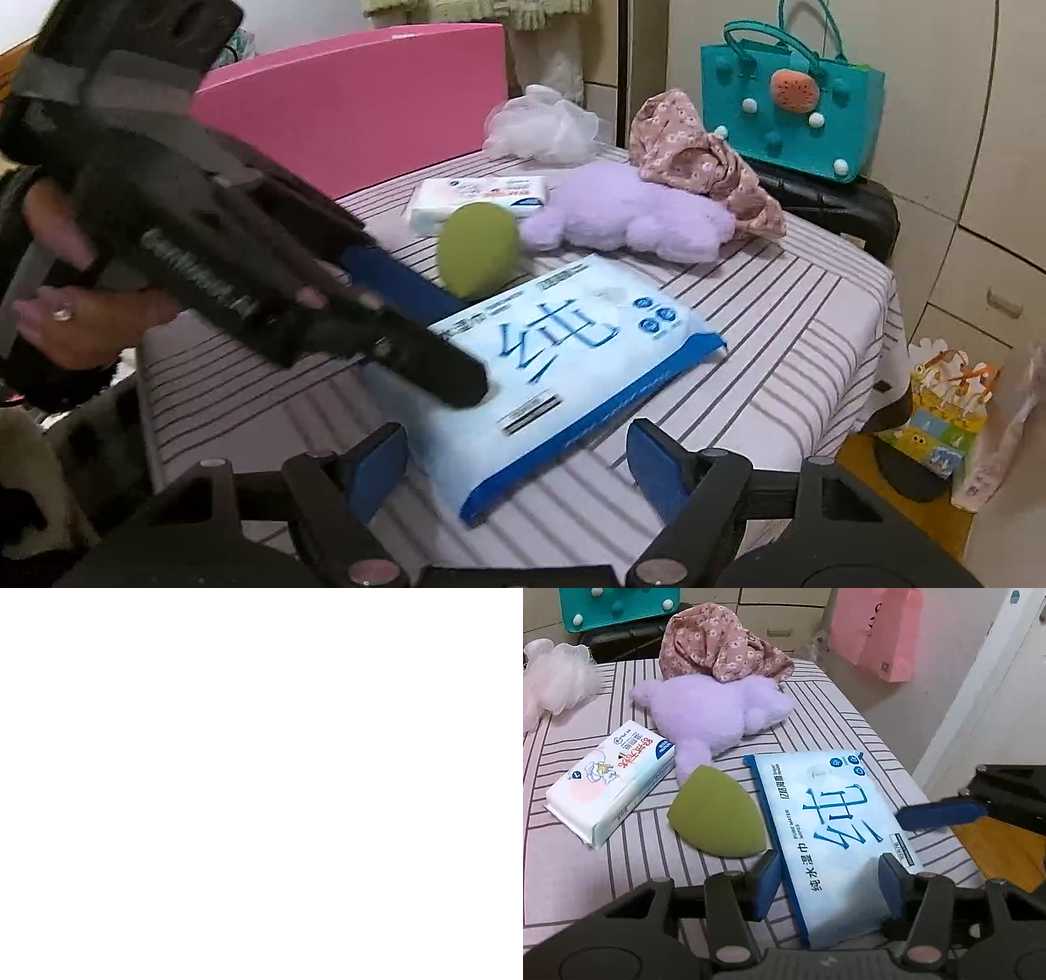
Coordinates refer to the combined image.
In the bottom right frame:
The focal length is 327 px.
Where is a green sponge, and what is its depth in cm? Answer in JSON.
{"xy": [717, 816], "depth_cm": 14.3}
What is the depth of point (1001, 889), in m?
0.09
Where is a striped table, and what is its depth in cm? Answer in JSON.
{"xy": [562, 886], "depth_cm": 11.5}
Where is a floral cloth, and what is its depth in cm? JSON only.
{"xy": [719, 643], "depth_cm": 20.1}
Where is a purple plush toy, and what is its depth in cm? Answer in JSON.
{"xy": [714, 712], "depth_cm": 19.2}
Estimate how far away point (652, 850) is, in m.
0.15
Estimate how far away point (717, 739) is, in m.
0.19
